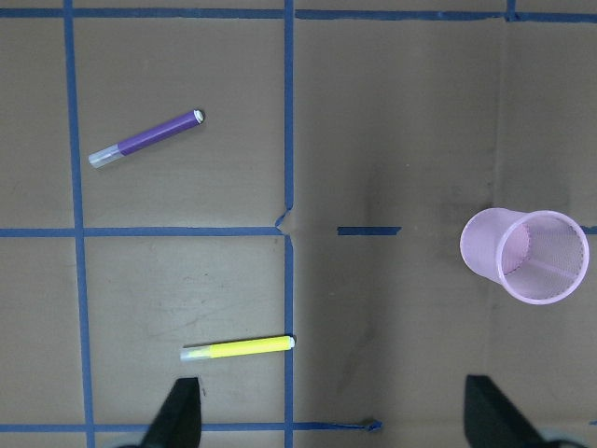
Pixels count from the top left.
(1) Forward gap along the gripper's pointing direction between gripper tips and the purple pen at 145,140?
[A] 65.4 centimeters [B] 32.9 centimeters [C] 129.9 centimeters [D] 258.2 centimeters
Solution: [B]
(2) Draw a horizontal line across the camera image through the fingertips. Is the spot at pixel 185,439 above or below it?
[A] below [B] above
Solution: [A]
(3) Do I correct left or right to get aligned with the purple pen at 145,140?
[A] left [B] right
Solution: [A]
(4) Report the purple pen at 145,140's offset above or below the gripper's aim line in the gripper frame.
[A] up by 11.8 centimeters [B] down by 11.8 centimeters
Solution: [A]
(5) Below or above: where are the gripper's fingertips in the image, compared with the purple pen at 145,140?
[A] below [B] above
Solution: [A]
